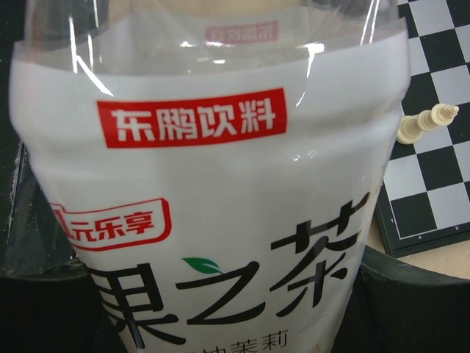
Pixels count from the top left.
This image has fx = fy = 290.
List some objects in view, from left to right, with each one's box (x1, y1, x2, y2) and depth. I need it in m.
black and white chessboard: [376, 0, 470, 257]; 0.260 m
white chess piece: [397, 104, 459, 144]; 0.245 m

